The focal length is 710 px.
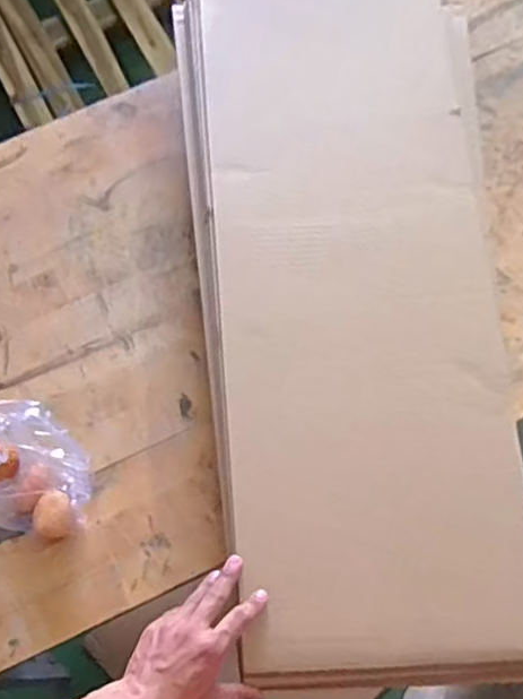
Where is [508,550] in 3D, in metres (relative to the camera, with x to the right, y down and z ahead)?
(0.224, 0.188, 0.667)

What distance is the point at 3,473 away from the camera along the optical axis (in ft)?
2.271

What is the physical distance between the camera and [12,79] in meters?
1.713

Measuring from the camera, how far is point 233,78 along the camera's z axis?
88.9cm

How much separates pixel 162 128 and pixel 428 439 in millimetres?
514

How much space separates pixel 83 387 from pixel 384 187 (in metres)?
0.391

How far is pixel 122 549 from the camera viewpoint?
714 millimetres

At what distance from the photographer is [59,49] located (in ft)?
5.714

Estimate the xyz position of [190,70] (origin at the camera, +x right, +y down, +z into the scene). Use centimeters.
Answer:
(-9.0, -31.5, 89.6)

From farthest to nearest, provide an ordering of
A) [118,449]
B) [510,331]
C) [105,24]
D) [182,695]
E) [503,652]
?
[105,24] > [510,331] > [118,449] > [503,652] > [182,695]

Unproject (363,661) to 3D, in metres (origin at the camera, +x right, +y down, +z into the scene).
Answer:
(0.093, 0.284, 0.624)

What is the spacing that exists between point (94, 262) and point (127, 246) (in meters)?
0.045

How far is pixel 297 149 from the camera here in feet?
2.782

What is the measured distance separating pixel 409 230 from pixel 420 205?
0.033 meters

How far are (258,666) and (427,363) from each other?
1.120 ft

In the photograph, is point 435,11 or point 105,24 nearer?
point 435,11

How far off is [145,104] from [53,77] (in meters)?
0.863

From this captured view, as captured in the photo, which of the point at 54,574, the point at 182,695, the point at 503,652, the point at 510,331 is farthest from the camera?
the point at 510,331

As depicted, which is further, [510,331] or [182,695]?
[510,331]

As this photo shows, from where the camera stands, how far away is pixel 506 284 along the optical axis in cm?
89.5

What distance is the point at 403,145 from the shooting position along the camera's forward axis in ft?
2.799

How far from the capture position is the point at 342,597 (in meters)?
0.650

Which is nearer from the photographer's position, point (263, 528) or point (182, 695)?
point (182, 695)
